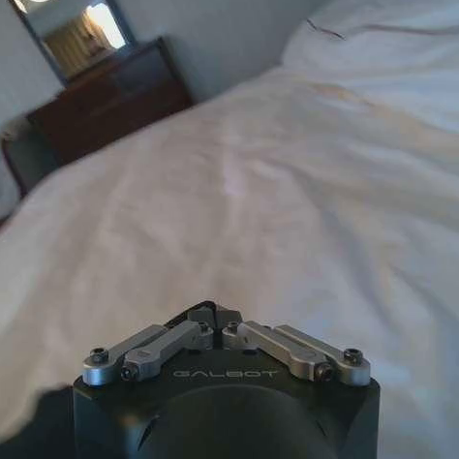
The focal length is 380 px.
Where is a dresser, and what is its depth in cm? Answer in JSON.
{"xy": [135, 88], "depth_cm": 256.4}
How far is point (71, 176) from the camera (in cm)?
125.1
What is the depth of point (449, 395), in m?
0.23
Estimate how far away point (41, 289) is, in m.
0.62
